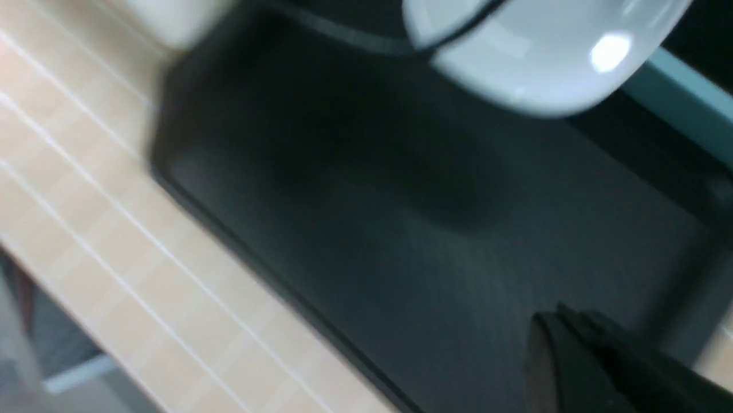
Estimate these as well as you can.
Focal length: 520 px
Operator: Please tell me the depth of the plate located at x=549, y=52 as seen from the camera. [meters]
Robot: Approximately 0.274 meters.
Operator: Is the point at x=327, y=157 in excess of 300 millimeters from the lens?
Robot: yes
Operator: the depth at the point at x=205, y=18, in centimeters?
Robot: The camera is 44.6 centimeters from the point at x=205, y=18.
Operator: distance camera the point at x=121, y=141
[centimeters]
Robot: Around 43.7 centimeters.
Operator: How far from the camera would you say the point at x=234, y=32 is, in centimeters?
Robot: It's roughly 43.3 centimeters from the lens.
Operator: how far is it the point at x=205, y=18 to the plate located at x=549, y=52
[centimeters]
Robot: Just about 30.4 centimeters.
